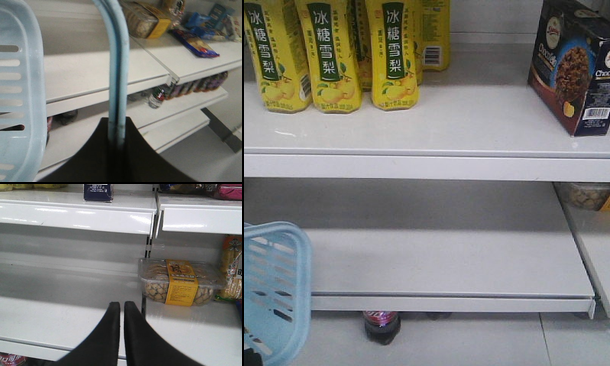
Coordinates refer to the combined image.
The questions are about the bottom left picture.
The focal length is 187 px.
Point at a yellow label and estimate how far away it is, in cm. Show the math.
Position in the image: (180, 282)
Endpoints: (169, 282), (197, 283)
Apparent size = √((197 − 169)² + (283 − 282)²) = 28 px
Real size ≈ 7.3 cm
Depth = focal length × real size / apparent size = 187 × 7.3 / 28 = 48.8 cm
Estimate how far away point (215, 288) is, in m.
0.50
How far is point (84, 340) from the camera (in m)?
0.08
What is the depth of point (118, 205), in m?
0.28
